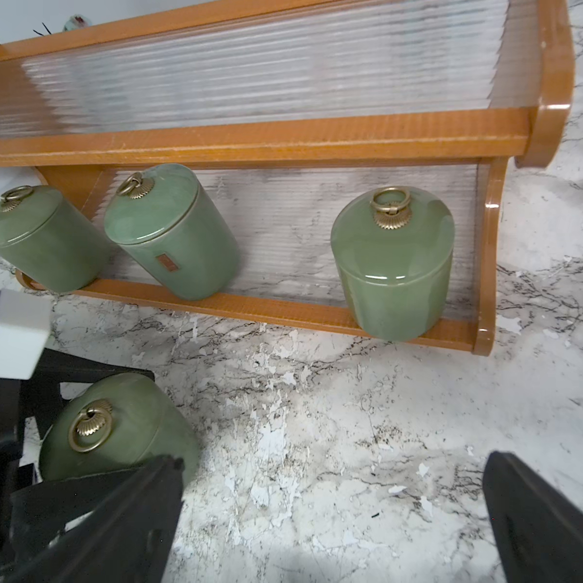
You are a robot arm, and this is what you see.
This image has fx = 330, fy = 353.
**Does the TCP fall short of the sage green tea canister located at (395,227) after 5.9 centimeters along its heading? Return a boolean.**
True

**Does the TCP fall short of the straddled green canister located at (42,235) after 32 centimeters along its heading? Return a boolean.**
False

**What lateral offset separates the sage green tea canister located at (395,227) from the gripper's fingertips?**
Just about 35 millimeters right.

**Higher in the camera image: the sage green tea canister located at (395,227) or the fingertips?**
In the camera image, the sage green tea canister located at (395,227) appears higher than the fingertips.

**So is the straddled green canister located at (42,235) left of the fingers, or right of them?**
Left, no doubt.

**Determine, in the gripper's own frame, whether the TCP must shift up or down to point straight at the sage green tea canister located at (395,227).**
Move up.

